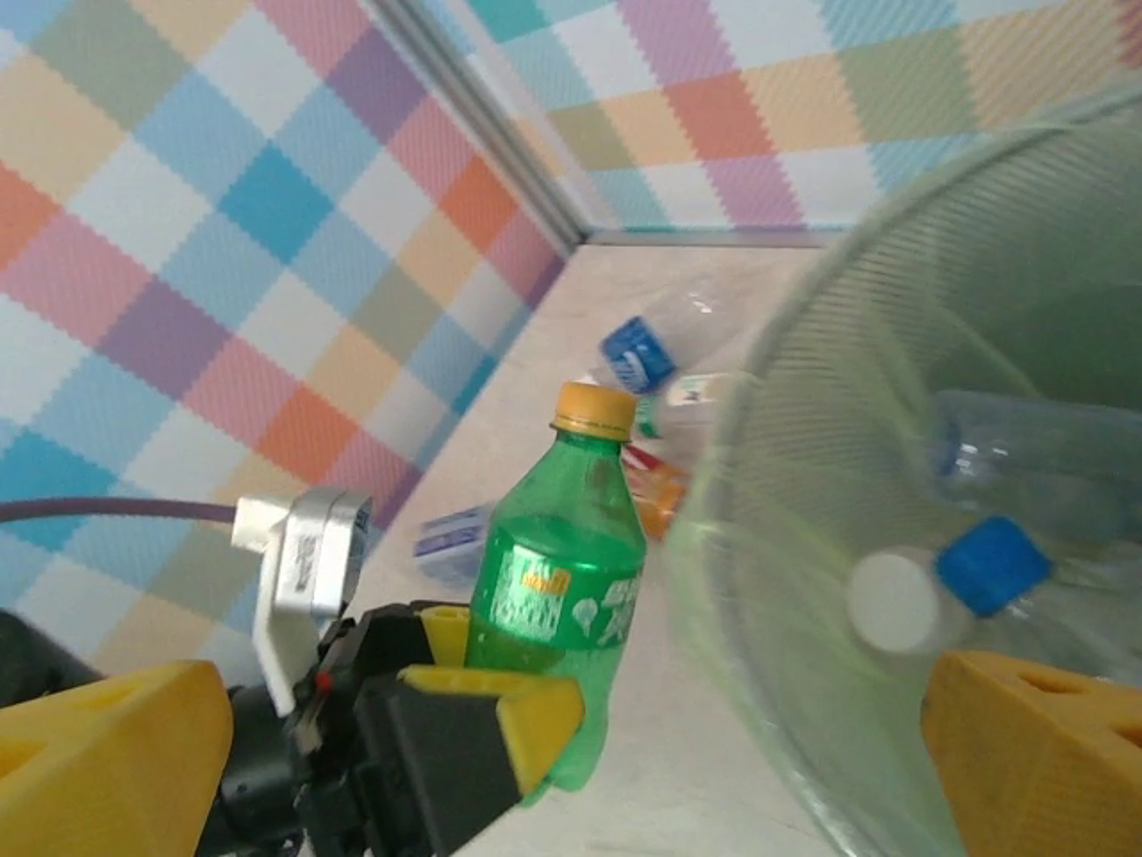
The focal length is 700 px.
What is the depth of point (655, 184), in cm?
78.5
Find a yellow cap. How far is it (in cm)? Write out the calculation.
Location: (600, 411)
Edges: (556, 402), (631, 419)
Size in pixels = √((631 - 556)² + (419 - 402)²) = 77 px
True size ≈ 2.9 cm
Depth = focal length × true size / size in pixels = 700 × 2.9 / 77 = 26.4 cm
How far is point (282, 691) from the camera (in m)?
0.246
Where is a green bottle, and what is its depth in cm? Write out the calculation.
Location: (557, 588)
Edges: (483, 566), (634, 600)
Size in pixels = √((634 - 483)² + (600 - 566)²) = 155 px
True size ≈ 5.8 cm
Depth = focal length × true size / size in pixels = 700 × 5.8 / 155 = 26.2 cm
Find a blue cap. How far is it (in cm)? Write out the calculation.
Location: (993, 563)
Edges: (958, 597), (1026, 536)
Size in pixels = √((1026 - 958)² + (597 - 536)²) = 91 px
True size ≈ 2.9 cm
Depth = focal length × true size / size in pixels = 700 × 2.9 / 91 = 22.3 cm
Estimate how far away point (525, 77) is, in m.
0.749
